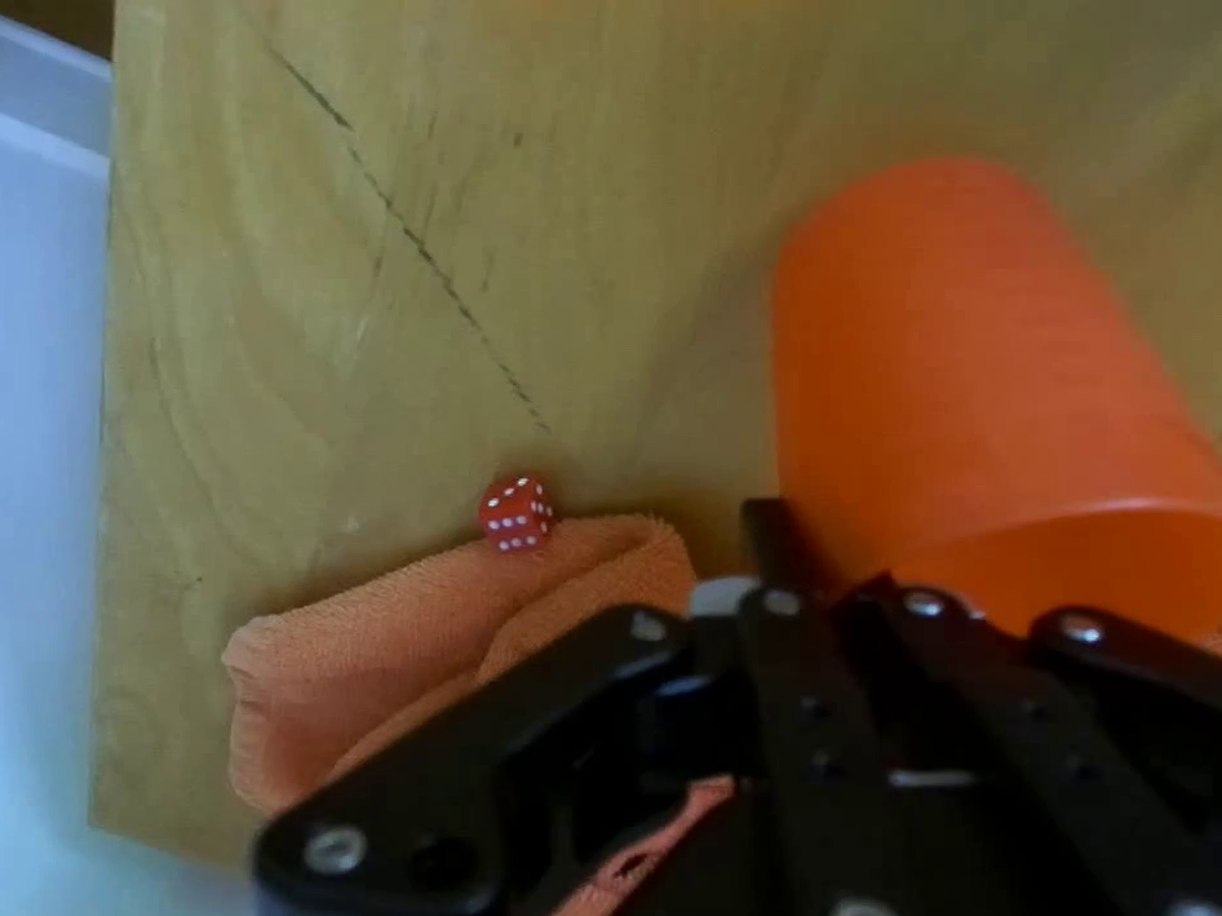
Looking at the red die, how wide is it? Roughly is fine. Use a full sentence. To fit around the red die, the fingers should spread 0.02 metres.
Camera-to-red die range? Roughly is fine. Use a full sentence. The depth of the red die is 0.25 metres.
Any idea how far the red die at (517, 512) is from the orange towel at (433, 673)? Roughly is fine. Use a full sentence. The real-world distance between the red die and the orange towel is approximately 0.07 metres.
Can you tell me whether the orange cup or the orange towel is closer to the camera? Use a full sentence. In the depth comparison of the orange cup and the orange towel, the closer one is the orange cup.
